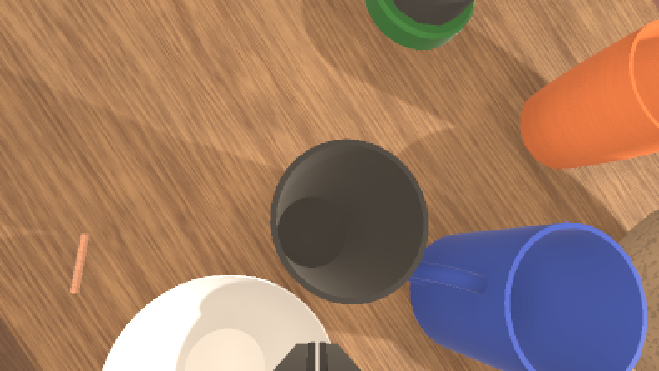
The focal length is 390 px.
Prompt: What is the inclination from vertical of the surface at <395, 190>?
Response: 8 degrees

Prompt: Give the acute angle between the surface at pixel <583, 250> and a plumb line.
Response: 0 degrees

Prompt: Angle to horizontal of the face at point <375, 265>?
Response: 82 degrees

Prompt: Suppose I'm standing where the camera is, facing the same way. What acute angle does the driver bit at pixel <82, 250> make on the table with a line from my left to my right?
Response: 85 degrees

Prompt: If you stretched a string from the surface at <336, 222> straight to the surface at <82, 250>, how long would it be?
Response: 6.5 in

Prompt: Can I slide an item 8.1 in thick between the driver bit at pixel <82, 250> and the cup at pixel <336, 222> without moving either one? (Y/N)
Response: N

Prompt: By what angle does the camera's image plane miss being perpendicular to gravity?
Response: 18 degrees

